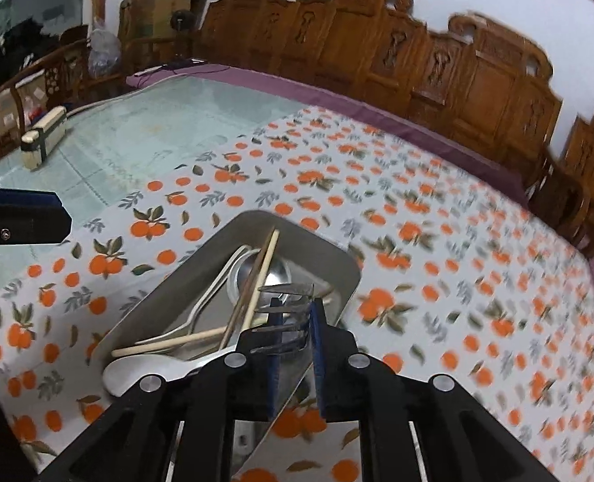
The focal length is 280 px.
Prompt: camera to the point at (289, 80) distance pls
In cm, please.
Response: approx. 122.5 centimeters

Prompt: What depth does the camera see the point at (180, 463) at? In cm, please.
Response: approx. 4.0 centimeters

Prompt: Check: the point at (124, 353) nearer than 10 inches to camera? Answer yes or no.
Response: yes

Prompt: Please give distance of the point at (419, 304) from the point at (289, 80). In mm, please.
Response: approx. 1312 millimeters

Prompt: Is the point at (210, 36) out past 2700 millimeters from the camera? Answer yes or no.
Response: no

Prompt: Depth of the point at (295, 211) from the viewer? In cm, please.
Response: approx. 34.0 centimeters

